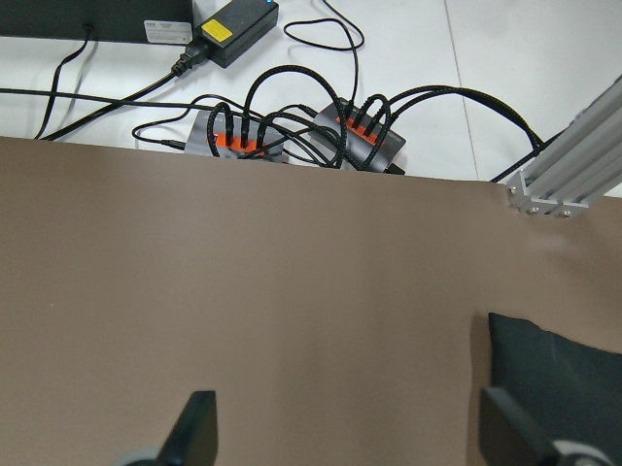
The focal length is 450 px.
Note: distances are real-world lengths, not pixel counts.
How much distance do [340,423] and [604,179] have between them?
27.4 cm

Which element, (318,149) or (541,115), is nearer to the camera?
(318,149)

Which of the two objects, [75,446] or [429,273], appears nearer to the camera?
[75,446]

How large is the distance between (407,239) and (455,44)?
13.68 inches

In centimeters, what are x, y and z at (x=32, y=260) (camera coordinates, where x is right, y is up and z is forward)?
(-19.4, -1.7, 31.4)

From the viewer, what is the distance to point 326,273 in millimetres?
349

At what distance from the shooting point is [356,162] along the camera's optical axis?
44.2 cm

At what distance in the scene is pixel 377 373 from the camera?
32.2 cm

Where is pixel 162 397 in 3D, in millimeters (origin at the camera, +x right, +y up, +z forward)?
(-96, -104, 291)

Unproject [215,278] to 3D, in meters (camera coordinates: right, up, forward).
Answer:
(-0.071, -0.031, 0.332)

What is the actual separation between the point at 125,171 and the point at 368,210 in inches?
7.74

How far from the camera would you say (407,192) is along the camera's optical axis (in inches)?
15.37

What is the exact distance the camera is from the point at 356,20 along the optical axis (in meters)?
0.57

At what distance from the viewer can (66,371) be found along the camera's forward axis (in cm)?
28.8

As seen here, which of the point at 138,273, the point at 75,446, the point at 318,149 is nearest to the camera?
the point at 75,446

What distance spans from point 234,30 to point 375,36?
0.614 feet

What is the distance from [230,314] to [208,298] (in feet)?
0.07

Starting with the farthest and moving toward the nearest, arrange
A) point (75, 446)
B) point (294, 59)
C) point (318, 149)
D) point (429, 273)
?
point (294, 59) → point (318, 149) → point (429, 273) → point (75, 446)

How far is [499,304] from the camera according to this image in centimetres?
36.5

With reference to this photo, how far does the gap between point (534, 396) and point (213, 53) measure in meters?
0.43

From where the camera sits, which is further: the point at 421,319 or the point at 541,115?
the point at 541,115

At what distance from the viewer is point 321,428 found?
298mm

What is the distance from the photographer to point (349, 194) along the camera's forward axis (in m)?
0.38
